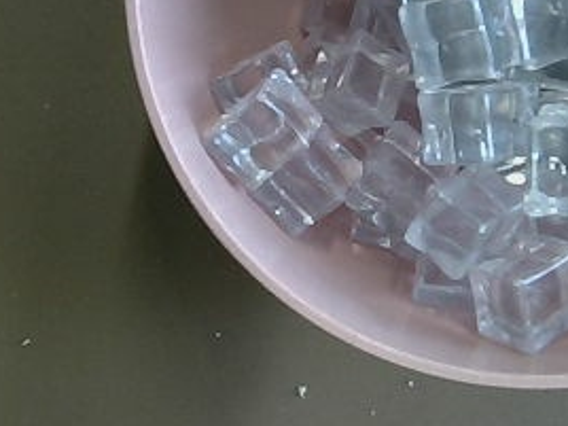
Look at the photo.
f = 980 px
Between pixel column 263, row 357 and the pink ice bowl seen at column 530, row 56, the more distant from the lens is pixel column 263, row 357.
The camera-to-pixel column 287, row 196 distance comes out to 28.3 cm.
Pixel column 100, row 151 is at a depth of 34.9 cm.
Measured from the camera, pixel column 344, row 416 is 34.5 cm away.
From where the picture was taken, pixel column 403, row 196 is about 28.1 cm away.
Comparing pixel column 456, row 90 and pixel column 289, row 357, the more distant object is pixel column 289, row 357.
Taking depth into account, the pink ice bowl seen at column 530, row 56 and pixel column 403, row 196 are 5.4 cm apart.
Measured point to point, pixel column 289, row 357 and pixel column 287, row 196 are 8.4 cm apart.
